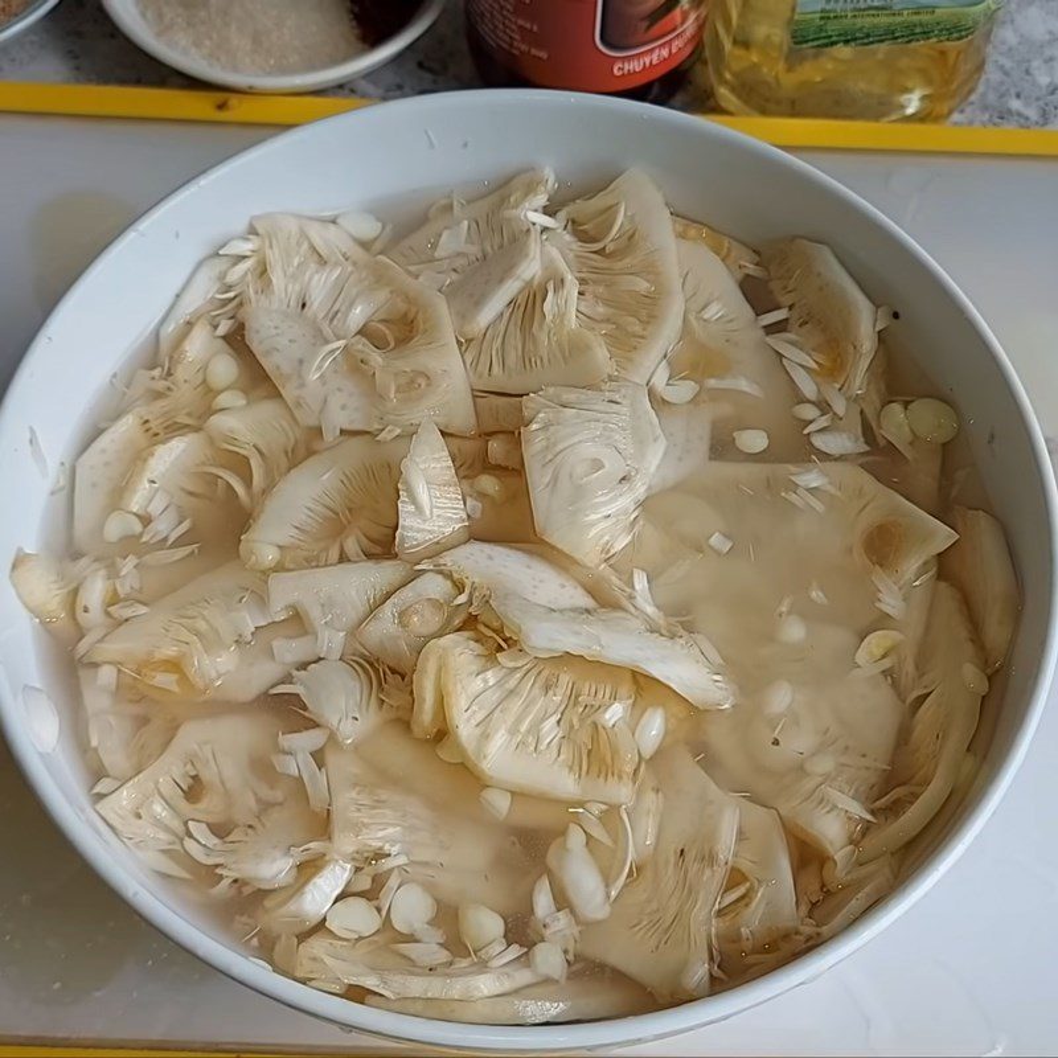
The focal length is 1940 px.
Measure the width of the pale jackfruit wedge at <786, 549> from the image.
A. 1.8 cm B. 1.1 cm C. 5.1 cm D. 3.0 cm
C. 5.1 cm
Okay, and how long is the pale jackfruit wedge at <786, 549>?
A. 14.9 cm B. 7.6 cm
B. 7.6 cm
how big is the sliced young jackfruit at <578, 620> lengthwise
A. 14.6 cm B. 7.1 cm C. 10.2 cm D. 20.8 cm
B. 7.1 cm
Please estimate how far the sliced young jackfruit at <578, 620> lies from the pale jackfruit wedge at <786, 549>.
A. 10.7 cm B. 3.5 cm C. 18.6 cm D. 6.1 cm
D. 6.1 cm
